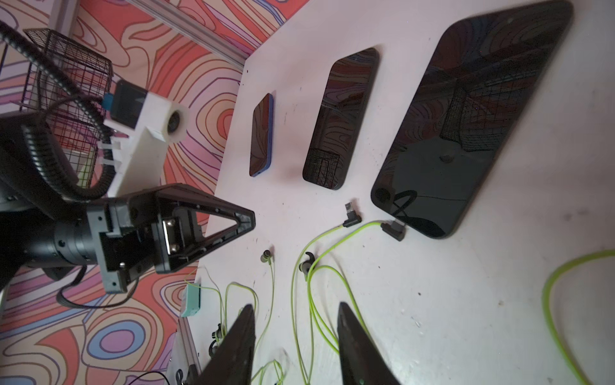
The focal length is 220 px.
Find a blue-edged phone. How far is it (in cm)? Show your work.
Position in the image: (263, 111)
Edge pixels: (259, 173), (264, 97)
Size in pixels = sqrt((264 - 259)**2 + (173 - 97)**2) = 76 px
Real size ~ 15.2 cm
Distance from the camera = focal length * real size / size in pixels = 220 * 15.2 / 76 = 44.0 cm
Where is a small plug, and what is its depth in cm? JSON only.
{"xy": [353, 219], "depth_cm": 21.7}
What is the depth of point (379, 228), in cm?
19.7
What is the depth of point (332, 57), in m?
0.30
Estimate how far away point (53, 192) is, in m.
0.18
